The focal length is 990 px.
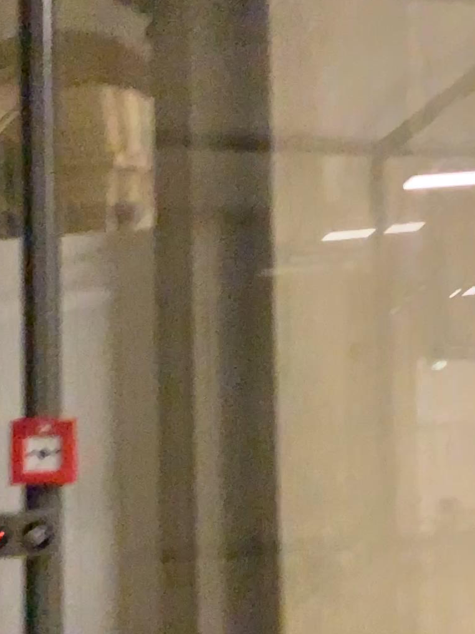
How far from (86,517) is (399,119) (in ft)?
4.74

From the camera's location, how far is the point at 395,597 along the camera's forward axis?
263cm

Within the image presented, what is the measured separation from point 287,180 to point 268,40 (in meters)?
0.38

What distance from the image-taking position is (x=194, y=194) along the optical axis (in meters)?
2.83

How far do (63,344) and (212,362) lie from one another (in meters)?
0.73

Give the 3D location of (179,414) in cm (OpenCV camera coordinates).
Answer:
(-16, 27, 276)

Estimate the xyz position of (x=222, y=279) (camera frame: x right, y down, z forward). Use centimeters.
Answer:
(-4, -10, 277)

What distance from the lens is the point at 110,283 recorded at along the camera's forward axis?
216 cm

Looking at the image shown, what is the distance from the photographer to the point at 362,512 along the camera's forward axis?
264cm

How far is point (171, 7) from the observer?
2958 mm

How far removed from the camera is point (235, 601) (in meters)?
2.67

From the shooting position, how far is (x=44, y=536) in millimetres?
1921

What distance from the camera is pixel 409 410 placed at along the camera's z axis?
8.88 ft

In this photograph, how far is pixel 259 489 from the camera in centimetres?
264

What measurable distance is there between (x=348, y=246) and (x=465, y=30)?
0.73m

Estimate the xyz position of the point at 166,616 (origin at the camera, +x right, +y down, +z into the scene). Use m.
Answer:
(-0.20, 0.83, 2.70)
